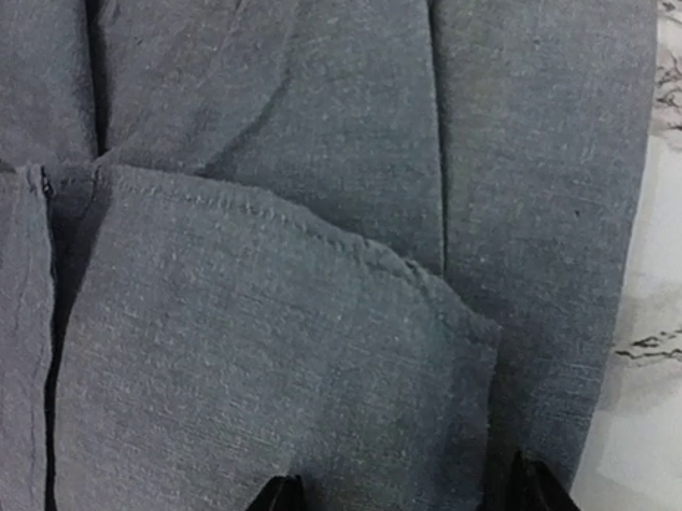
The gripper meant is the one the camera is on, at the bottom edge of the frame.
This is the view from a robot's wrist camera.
The along-axis distance from the fingertips to the pinched grey cloth at 295,165 works out to 0.048 metres.
You point straight at the pinched grey cloth at 295,165 after moving 0.022 metres to the left and 0.054 metres up.
